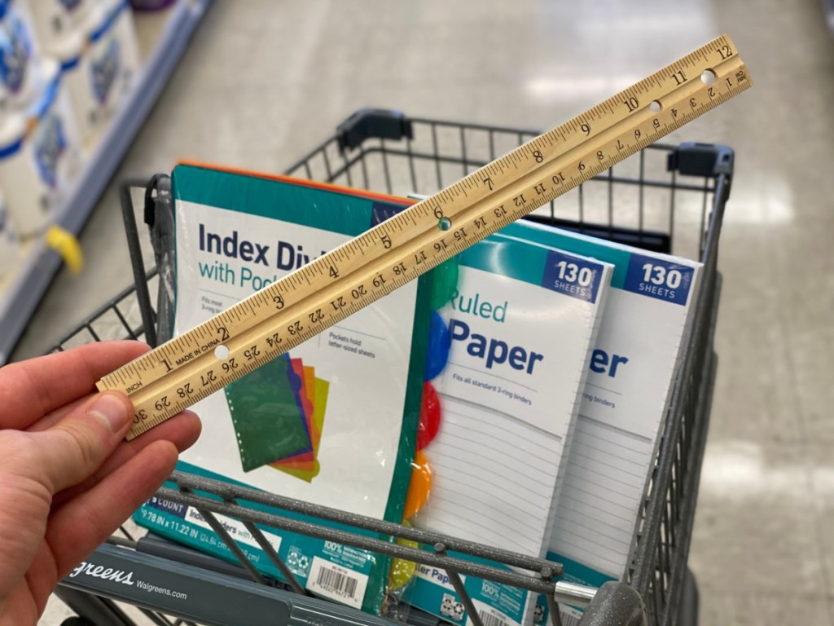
1. How far away does the teal packaging at pixel x=341, y=358 sit from the point where this was shot?
Estimated at 86.9cm.
2. Sanity check: how long is the teal packaging at pixel x=341, y=358 really?
close to 27.3cm
